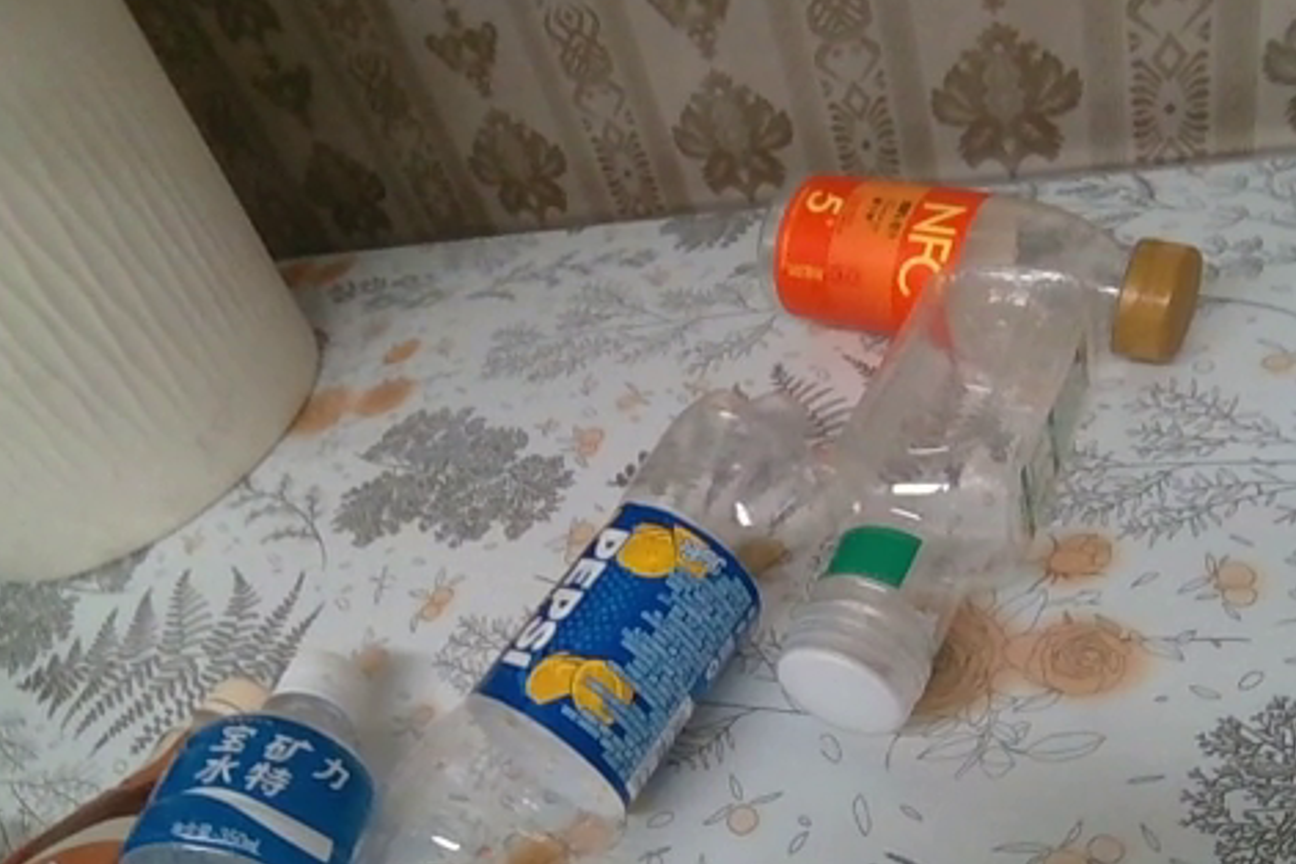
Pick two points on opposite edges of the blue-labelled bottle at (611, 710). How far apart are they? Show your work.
Physical size ≈ 5.4 cm
Edges: (517, 633), (664, 753)
Apparent size = √((664 − 517)² + (753 − 633)²) = 190 px
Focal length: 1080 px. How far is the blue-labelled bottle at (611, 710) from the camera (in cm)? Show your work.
Distance = focal length × physical size ÷ apparent size = 1080 × 5.4 ÷ 190 = 30.7 cm
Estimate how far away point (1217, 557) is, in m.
0.321
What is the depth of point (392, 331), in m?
0.595
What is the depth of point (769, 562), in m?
0.374
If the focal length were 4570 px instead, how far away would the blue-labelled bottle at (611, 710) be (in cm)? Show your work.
Distance = focal length × physical size ÷ apparent size = 4570 × 5.4 ÷ 190 = 129.9 cm
